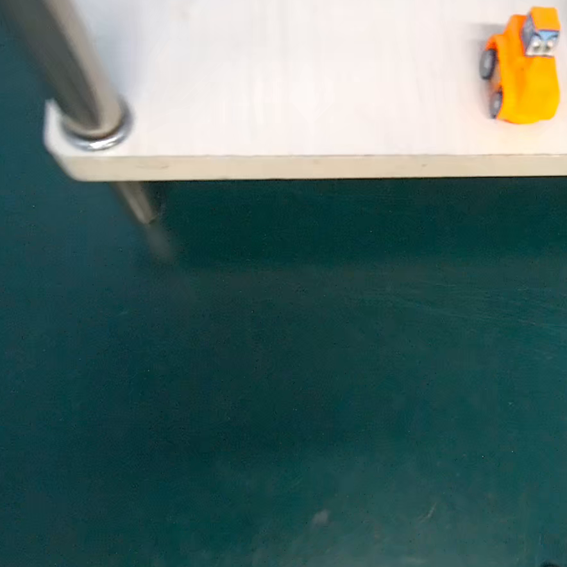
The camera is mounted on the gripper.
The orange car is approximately 4 cm in width.
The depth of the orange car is 21 cm.
